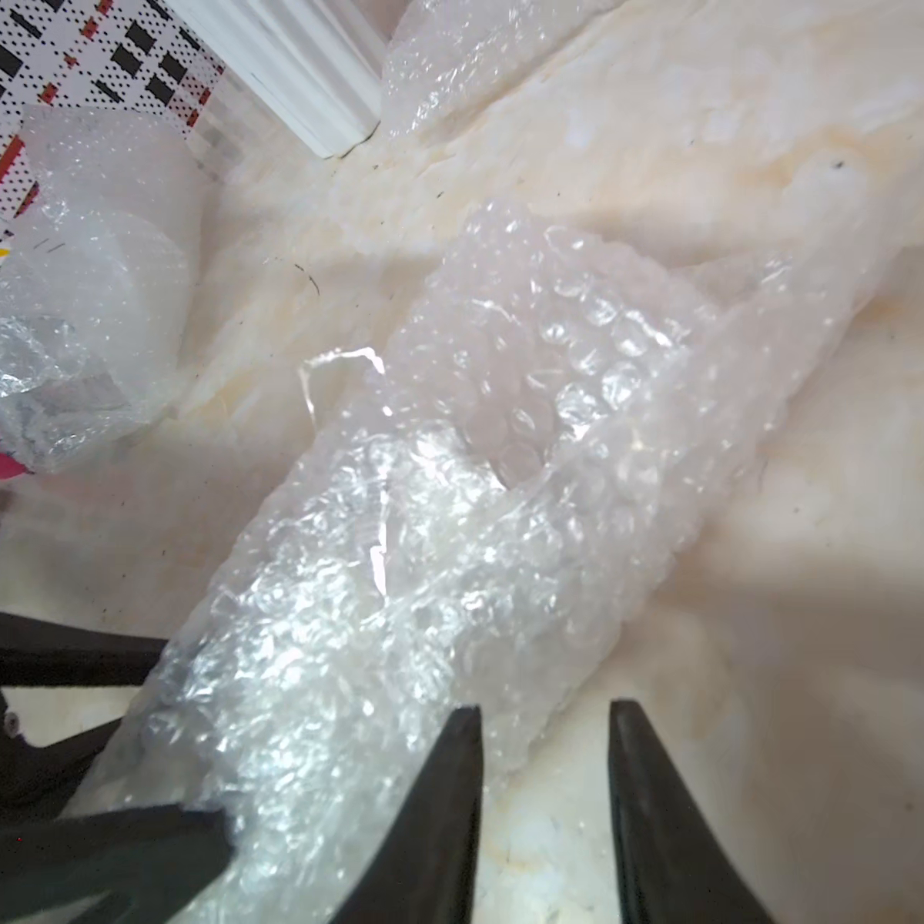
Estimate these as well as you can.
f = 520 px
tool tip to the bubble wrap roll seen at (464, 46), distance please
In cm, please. 27.7 cm
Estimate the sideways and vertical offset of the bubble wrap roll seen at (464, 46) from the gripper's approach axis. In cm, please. left 3.8 cm; up 14.0 cm
